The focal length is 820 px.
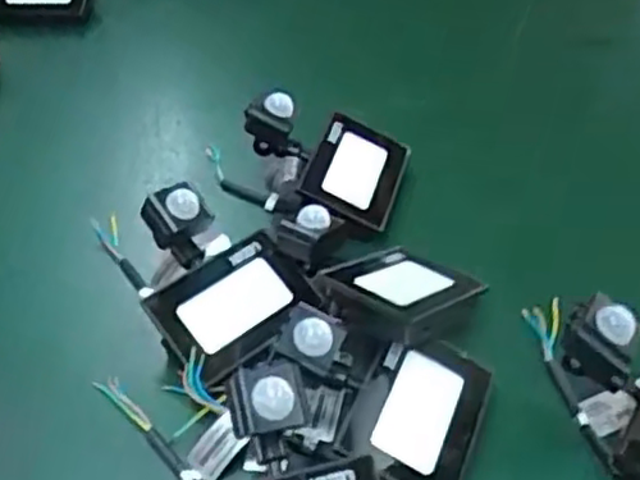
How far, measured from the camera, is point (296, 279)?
0.584 metres

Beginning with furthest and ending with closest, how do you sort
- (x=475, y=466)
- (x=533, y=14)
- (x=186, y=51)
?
(x=533, y=14) → (x=186, y=51) → (x=475, y=466)

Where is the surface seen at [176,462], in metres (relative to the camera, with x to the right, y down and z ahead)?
(-0.090, 0.139, 0.508)

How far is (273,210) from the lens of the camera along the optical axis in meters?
0.656

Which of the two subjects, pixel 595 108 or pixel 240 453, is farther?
pixel 595 108

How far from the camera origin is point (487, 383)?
52.9 centimetres

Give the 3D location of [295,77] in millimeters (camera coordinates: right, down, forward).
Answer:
(-28, -177, 886)

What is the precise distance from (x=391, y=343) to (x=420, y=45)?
0.651 m

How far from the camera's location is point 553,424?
525 millimetres

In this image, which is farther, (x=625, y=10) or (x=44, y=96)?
(x=625, y=10)

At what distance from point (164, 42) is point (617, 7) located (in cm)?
60.1

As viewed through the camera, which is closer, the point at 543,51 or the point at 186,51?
the point at 186,51

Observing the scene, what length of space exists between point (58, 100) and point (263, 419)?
531 mm

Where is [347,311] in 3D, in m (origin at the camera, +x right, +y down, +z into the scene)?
(0.017, 0.046, 0.522)

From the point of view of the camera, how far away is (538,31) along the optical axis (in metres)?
1.112

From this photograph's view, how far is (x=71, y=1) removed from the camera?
2.954 feet

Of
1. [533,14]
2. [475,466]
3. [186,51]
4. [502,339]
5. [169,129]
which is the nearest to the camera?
[475,466]

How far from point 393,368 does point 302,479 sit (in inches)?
3.83

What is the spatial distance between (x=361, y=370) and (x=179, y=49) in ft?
1.731

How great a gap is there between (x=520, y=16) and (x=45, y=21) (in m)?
0.614

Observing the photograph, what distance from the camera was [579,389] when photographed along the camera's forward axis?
0.540 meters

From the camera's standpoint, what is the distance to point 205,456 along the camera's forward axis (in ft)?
1.666

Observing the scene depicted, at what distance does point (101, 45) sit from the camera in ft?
2.920
